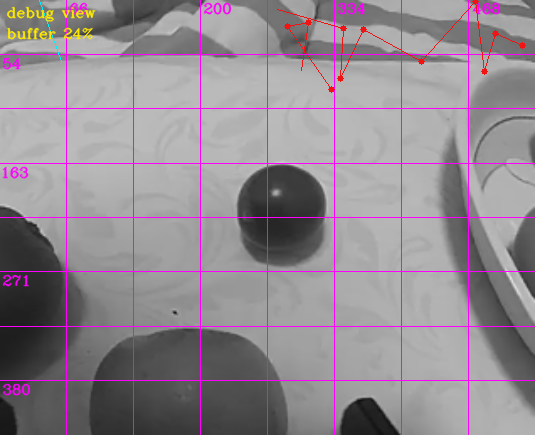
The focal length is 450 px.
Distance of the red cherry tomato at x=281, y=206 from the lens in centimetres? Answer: 15.0 centimeters, roughly.
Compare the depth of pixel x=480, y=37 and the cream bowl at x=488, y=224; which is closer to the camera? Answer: The cream bowl at x=488, y=224 is nearer.
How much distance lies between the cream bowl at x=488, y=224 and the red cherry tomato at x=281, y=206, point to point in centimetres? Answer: Close to 7.4 centimeters.
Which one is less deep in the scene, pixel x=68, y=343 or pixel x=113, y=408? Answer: The closer one is pixel x=113, y=408.
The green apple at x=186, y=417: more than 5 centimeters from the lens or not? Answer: Yes
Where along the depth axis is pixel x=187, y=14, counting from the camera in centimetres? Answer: The depth is 46.4 centimeters.
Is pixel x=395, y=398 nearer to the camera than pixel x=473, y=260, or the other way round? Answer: Going with pixel x=395, y=398.
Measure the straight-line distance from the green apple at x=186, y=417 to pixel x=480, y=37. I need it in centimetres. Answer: 73.6 centimeters
